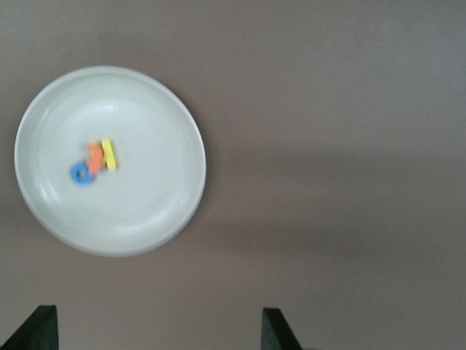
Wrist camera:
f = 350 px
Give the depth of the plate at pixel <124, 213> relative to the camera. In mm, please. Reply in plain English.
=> The depth of the plate at pixel <124, 213> is 397 mm.
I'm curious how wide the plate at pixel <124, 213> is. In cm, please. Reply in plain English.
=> The physical width of the plate at pixel <124, 213> comes out to 19.8 cm.
